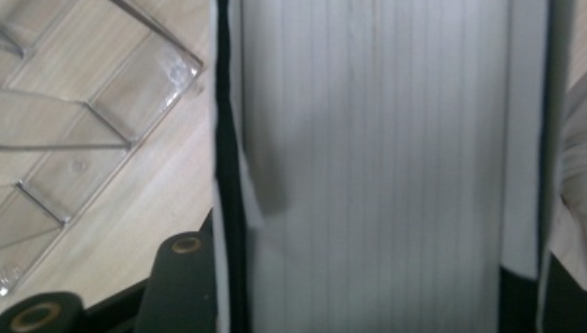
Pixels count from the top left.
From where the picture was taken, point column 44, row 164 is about twenty-five centimetres away.
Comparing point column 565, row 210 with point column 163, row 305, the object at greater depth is point column 565, row 210.
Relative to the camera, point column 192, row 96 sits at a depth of twenty-five centimetres.
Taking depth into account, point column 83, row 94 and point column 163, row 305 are twenty-four centimetres apart.
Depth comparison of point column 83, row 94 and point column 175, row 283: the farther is point column 83, row 94.
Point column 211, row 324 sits six centimetres from the camera.
